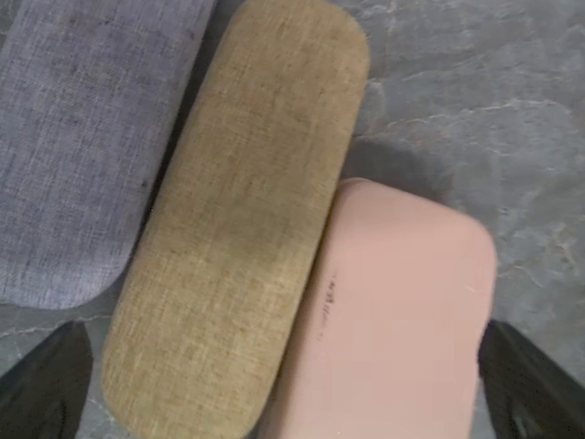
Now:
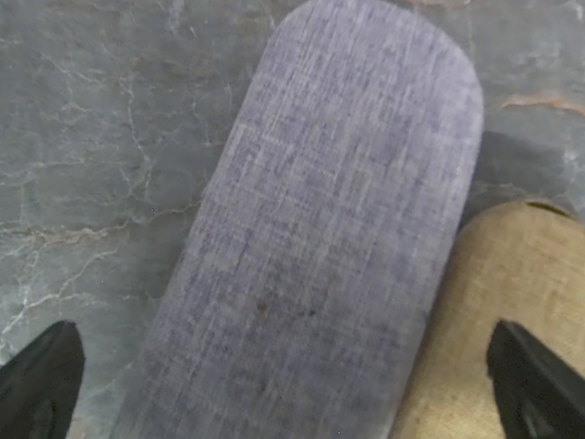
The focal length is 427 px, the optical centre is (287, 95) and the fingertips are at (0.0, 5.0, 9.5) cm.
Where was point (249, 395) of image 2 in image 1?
[65, 73]
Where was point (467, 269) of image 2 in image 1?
[232, 21]
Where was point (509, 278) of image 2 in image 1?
[255, 21]
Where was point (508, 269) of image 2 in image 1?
[255, 16]
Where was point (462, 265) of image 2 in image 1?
[230, 23]
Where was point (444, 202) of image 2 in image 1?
out of view
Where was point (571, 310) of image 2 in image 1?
[293, 32]
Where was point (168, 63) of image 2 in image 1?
out of view
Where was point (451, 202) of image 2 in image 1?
out of view
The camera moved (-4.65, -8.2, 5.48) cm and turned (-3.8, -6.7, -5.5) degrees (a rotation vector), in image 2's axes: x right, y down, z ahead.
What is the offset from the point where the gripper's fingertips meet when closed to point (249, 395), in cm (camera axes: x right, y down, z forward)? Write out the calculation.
Match in image 1: (65, 73)
Lens distortion: small
Without the rotation = (65, 73) rotated by (3.8, 6.7, 5.5) degrees = (128, 28)
Disparity in y = 28 - 395 = -367 px
Pixels from centre = 28 - 95 = -67 px
Depth = (focal length × move down - pixels from centre × move ahead) / disparity = (427 × (-8.2) - (-67) × 5.48) / (-367) = (-3501.4 - (-367.16)) / (-367) = -3134.24 / (-367) = 8.5 cm
Right of the camera ≈ -0.8 cm
Down from the camera ≈ 5.6 cm
Offset = (right, down, depth) - fingertips = (-0.8, 5.6, 8.5) - (0.0, 5.0, 9.5) = (-0.8, 0.6, -1.0) cm
If I closed now, would that point be between the fingertips? yes
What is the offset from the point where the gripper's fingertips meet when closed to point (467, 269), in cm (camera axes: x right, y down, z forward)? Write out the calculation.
Match in image 1: (232, 21)
Lens distortion: small
Without the rotation = (232, 21) rotated by (3.8, 6.7, 5.5) degrees = (290, -10)
Disparity in y = -10 - 269 = -279 px
Pixels from centre = -10 - 95 = -105 px
Depth = (focal length × move down - pixels from centre × move ahead) / disparity = (427 × (-8.2) - (-105) × 5.48) / (-279) = (-3501.4 - (-575.4)) / (-279) = -2926 / (-279) = 10.5 cm
Right of the camera ≈ 4.4 cm
Down from the camera ≈ 4.0 cm
Offset = (right, down, depth) - fingertips = (4.4, 4.0, 10.5) - (0.0, 5.0, 9.5) = (4.4, -1.0, 1.0) cm
If I closed now, would that point be between the fingertips? maybe
